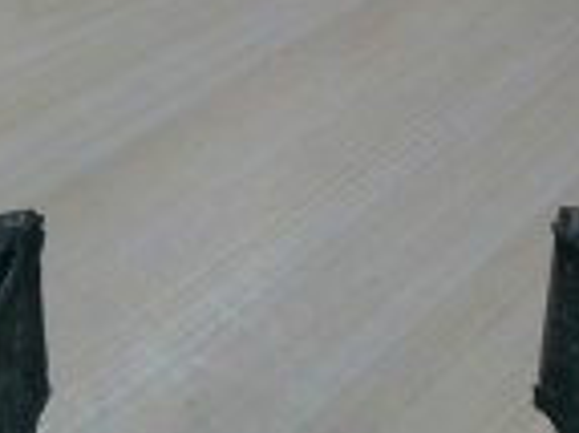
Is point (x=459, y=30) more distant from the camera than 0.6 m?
no
